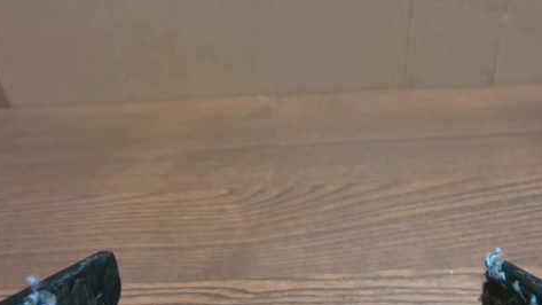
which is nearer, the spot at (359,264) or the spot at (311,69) the spot at (359,264)
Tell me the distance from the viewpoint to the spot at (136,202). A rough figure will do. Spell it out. forty-one centimetres
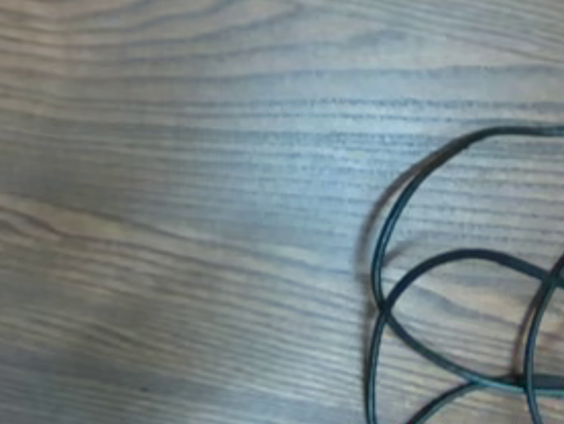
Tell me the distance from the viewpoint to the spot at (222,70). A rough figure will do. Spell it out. thirty-two centimetres
